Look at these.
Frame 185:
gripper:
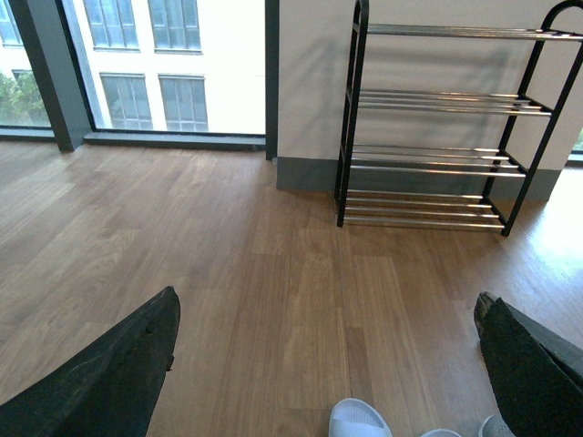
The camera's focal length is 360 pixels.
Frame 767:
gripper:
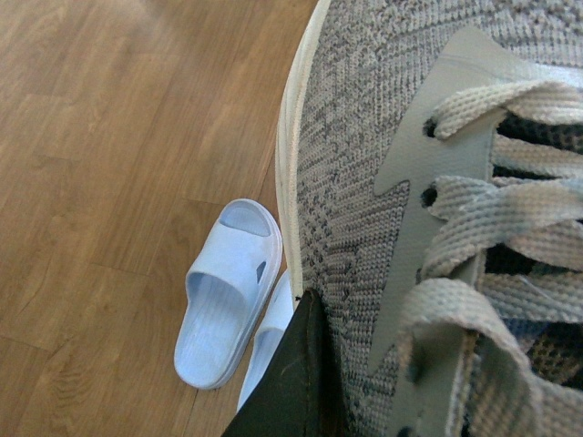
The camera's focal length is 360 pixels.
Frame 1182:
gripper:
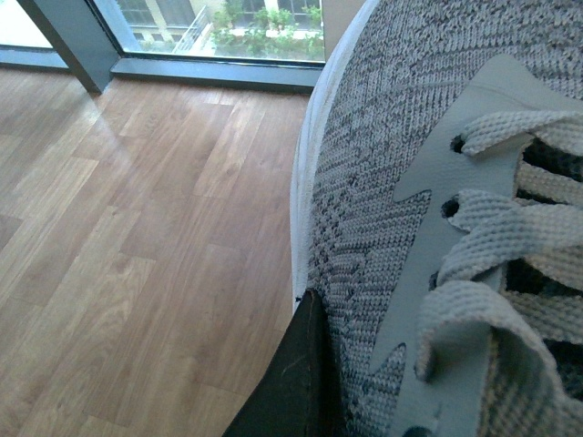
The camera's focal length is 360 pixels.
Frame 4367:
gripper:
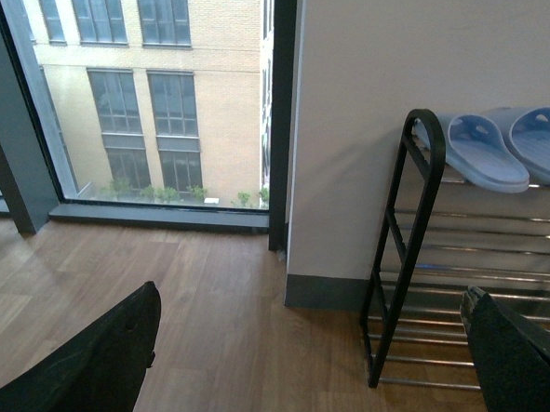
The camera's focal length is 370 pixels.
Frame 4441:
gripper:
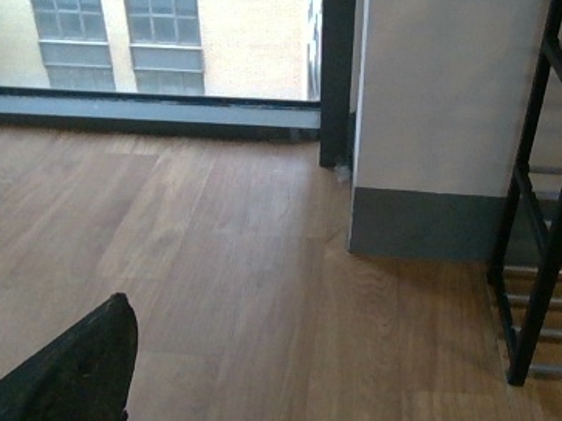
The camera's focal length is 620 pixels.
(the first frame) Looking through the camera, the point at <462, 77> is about 982 mm away.
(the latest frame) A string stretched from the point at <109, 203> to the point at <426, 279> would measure 518 mm.
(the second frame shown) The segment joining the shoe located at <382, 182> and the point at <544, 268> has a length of 32 mm.
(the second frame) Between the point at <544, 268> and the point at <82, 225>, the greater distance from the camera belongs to the point at <82, 225>.
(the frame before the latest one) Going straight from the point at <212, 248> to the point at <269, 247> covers 172 mm.
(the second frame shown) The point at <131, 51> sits 679 mm from the camera.
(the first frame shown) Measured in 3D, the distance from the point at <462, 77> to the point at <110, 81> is 1444 mm.
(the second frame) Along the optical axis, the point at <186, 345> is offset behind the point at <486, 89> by 375 mm.
